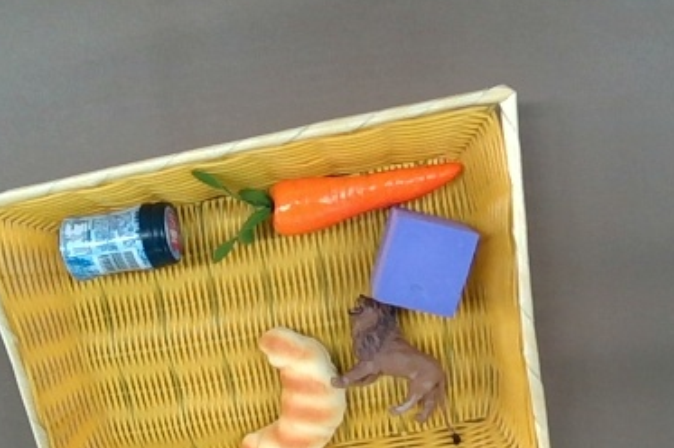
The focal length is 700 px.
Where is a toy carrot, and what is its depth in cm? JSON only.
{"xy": [308, 205], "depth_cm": 50.3}
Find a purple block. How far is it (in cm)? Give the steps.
Position in the image: (423, 261)
Edge pixels: (412, 309), (435, 216)
Apparent size = sqrt((435 - 412)**2 + (309 - 216)**2) = 96 px
Actual size ~ 6.6 cm
Distance = focal length * actual size / apparent size = 700 * 6.6 / 96 = 48.1 cm
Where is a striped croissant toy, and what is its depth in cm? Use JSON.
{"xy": [308, 423], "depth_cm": 54.7}
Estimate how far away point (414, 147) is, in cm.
50.0
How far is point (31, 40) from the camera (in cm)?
51.9
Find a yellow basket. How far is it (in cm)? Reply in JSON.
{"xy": [147, 378], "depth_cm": 58.1}
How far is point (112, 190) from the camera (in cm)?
49.4
